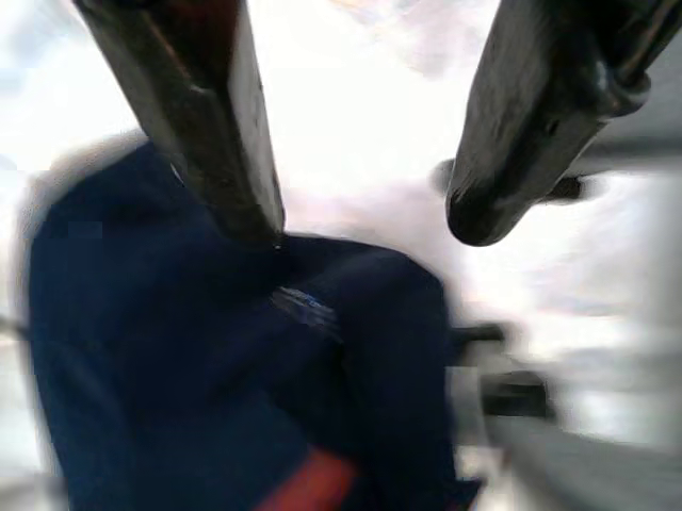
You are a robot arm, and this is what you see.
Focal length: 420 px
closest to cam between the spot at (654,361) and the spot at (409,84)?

the spot at (409,84)

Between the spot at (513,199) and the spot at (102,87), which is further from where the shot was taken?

the spot at (102,87)

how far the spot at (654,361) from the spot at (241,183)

approximately 0.994 m

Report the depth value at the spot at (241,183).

approximately 0.071 m

